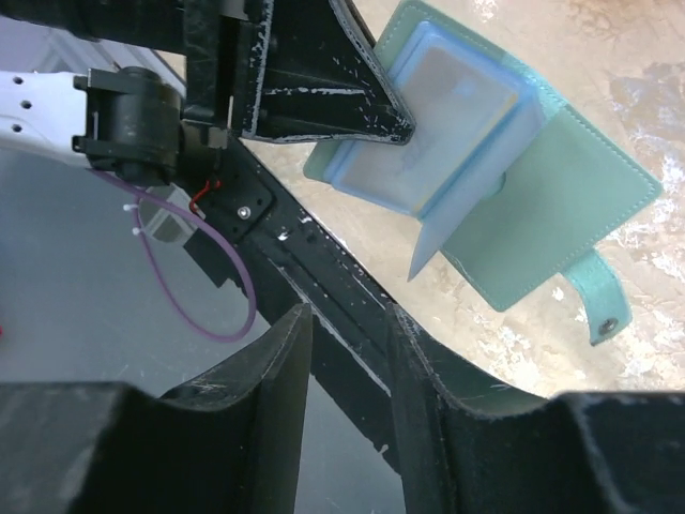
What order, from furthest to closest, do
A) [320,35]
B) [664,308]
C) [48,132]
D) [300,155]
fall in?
1. [300,155]
2. [664,308]
3. [48,132]
4. [320,35]

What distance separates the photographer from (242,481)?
0.205 feet

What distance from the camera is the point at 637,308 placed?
13.50 inches

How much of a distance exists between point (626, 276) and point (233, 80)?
13.45 inches

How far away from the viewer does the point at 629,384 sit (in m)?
0.344

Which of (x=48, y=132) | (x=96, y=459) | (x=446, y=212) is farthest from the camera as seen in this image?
(x=48, y=132)

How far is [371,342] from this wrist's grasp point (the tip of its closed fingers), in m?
0.265

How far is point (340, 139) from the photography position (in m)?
0.196

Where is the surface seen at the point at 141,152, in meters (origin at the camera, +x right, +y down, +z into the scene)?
(-0.163, -0.087, 0.326)

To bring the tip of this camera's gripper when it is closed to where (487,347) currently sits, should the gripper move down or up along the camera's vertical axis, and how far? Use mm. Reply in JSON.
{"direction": "down", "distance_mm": 58}

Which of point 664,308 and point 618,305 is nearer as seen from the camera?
point 618,305

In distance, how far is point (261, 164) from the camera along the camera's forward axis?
1.466ft

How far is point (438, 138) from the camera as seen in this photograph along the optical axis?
0.689 feet

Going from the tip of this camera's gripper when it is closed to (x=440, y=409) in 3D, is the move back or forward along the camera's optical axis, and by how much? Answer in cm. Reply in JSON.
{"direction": "back", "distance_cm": 8.5}

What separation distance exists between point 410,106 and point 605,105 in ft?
0.821

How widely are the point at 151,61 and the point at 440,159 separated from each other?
397mm

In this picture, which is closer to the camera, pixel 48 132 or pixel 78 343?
pixel 48 132

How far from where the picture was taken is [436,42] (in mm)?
175

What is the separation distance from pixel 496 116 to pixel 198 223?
31.2 centimetres

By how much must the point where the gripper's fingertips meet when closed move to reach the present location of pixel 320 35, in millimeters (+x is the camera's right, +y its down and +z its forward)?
(-10, -104, 9)

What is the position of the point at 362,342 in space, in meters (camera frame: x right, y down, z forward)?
(0.011, 0.076, 0.409)

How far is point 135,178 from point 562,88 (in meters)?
0.370

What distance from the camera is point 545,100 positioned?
0.646 feet

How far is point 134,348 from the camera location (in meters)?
0.486

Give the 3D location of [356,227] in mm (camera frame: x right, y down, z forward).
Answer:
(6, -35, 415)

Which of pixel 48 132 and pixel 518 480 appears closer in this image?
pixel 518 480

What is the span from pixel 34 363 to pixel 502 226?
0.592m
